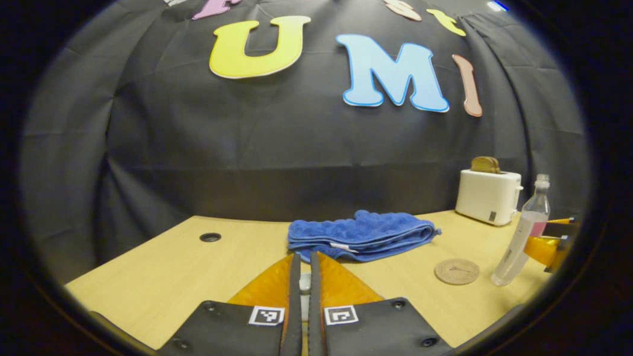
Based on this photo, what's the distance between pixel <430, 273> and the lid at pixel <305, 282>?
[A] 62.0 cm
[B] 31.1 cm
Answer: B
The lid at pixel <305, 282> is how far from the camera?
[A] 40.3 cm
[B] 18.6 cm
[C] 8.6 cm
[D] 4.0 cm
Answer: C
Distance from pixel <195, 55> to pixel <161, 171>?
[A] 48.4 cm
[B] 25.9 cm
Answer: A
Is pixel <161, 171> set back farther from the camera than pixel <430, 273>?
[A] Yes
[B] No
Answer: A
